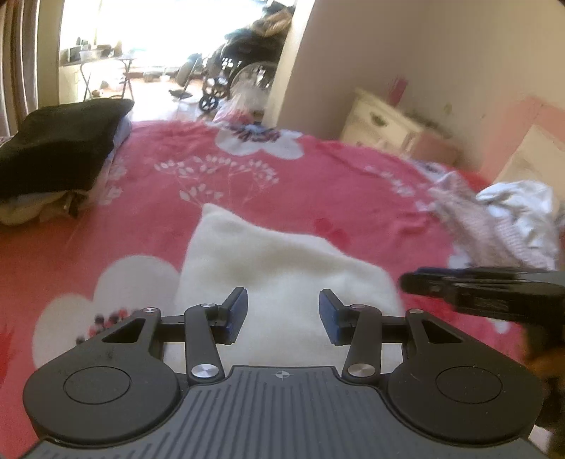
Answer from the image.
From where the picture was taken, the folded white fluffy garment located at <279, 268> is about 24.6 centimeters away.
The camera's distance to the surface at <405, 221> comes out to 48.2 centimeters.
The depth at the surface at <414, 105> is 125.0 centimeters.
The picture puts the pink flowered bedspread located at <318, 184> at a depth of 48.6 centimeters.
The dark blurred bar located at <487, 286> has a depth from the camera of 13.2 centimeters.
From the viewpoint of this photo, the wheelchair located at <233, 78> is 164.8 centimeters away.
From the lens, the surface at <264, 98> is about 160.9 centimeters away.
